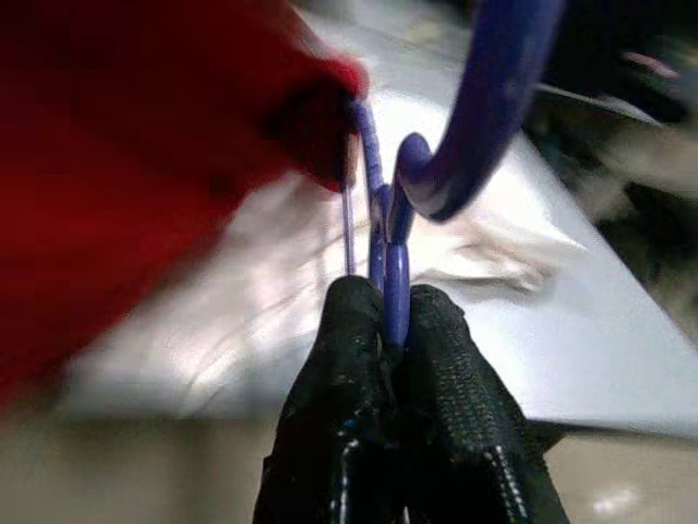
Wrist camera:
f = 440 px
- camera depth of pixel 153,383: 188 millimeters
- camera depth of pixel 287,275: 243 millimeters
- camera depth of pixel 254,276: 235 millimeters
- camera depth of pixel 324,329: 76 millimeters
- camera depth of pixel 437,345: 69 millimeters
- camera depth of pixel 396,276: 84 millimeters
